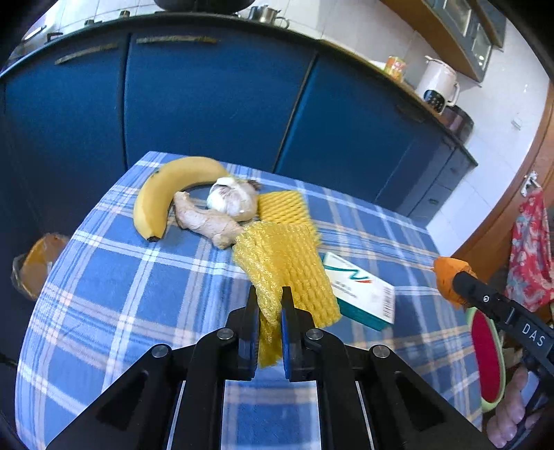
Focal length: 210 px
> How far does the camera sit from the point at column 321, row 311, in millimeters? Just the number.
119
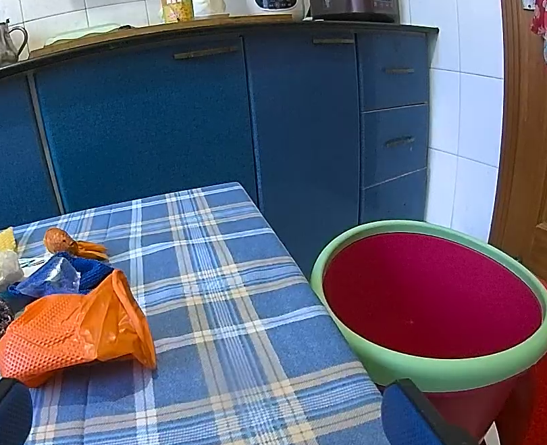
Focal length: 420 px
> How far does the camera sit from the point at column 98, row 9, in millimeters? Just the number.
1093
